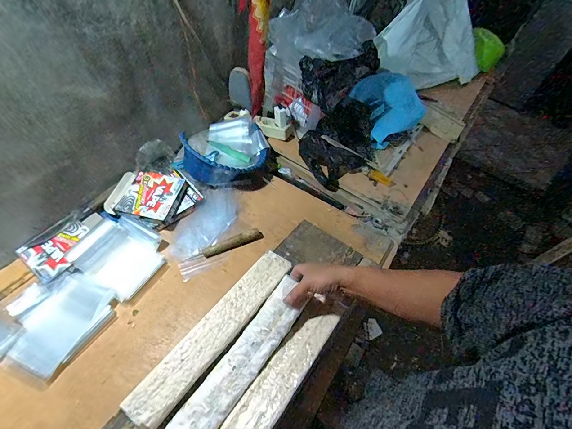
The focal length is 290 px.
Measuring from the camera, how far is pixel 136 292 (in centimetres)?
64.7

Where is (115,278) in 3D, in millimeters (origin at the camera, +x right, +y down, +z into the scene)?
(-367, 137, 635)

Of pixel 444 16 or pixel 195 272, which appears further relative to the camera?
pixel 444 16

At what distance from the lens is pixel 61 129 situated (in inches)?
24.37

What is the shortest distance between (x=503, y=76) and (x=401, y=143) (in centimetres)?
51.1

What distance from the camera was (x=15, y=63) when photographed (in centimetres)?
50.4

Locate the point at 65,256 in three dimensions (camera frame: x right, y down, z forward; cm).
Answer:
(-49.8, 9.4, 66.5)

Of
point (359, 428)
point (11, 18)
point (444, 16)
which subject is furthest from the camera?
point (444, 16)

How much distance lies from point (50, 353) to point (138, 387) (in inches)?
8.99

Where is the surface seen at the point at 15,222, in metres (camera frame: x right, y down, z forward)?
(-0.598, 0.018, 0.650)

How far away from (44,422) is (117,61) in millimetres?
709

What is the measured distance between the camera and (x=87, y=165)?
707 mm

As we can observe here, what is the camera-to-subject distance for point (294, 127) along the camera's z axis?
96.3 centimetres

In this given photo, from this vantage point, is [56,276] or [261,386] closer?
[261,386]

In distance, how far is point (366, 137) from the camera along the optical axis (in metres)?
0.930

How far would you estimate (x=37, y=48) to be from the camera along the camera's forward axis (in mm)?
518

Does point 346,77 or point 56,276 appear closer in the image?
point 56,276

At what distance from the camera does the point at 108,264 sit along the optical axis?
2.136ft

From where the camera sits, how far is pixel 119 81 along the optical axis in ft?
2.197

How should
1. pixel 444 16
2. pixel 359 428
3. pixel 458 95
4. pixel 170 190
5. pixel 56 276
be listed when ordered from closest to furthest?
1. pixel 359 428
2. pixel 56 276
3. pixel 170 190
4. pixel 444 16
5. pixel 458 95

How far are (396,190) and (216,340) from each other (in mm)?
630

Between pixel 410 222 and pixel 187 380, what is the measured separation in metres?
0.649
